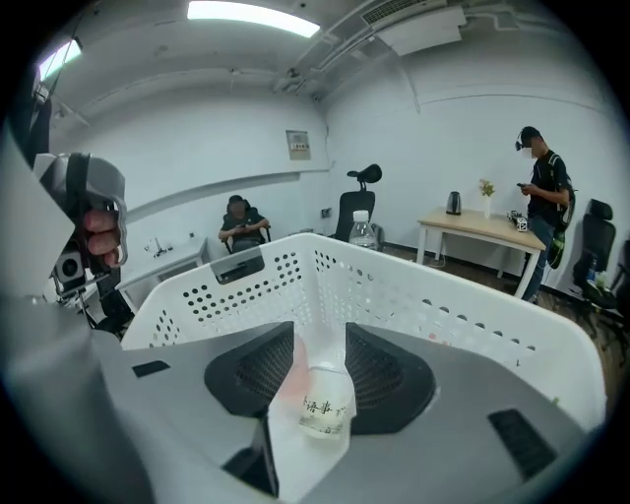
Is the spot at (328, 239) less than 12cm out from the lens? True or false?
false
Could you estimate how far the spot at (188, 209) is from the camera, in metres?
1.70m
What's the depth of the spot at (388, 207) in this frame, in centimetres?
217cm
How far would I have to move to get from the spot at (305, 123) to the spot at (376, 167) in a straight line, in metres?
2.31m
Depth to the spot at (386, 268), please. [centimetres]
14cm
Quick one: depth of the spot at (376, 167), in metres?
0.95m
